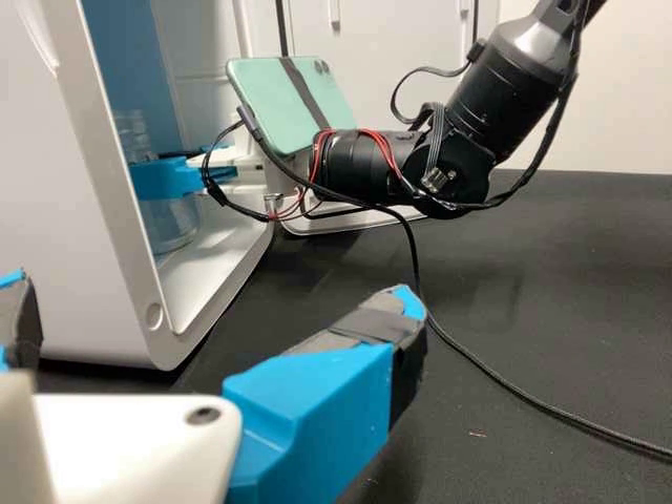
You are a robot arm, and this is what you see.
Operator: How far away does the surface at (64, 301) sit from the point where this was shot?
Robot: 306mm.
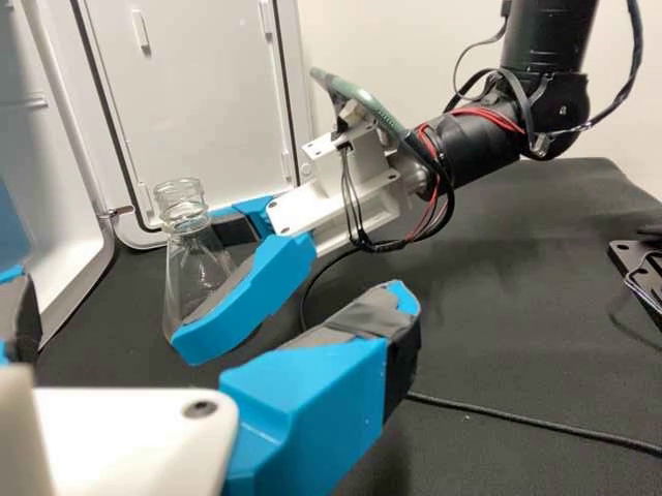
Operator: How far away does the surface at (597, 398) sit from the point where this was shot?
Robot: 295mm.
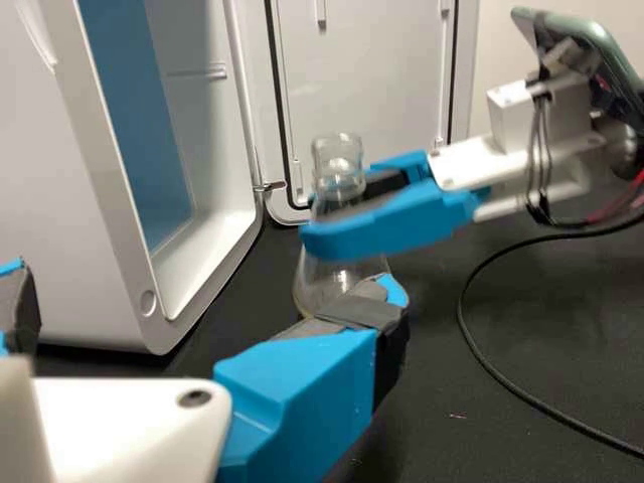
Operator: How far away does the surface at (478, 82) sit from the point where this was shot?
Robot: 651mm.
